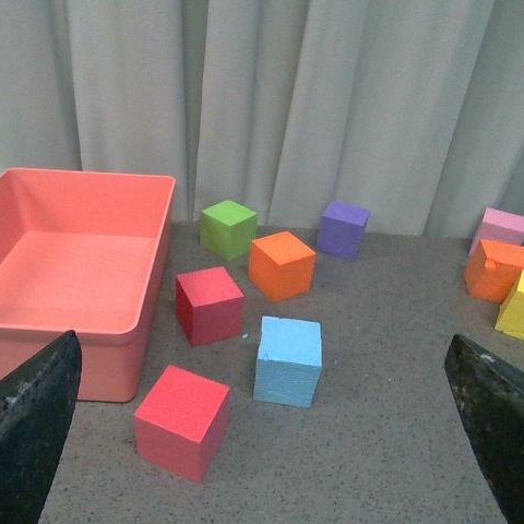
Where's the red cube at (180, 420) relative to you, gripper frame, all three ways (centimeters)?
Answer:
4.0 to the left; 20.7 down; 16.0 forward
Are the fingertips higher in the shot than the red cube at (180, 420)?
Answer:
yes
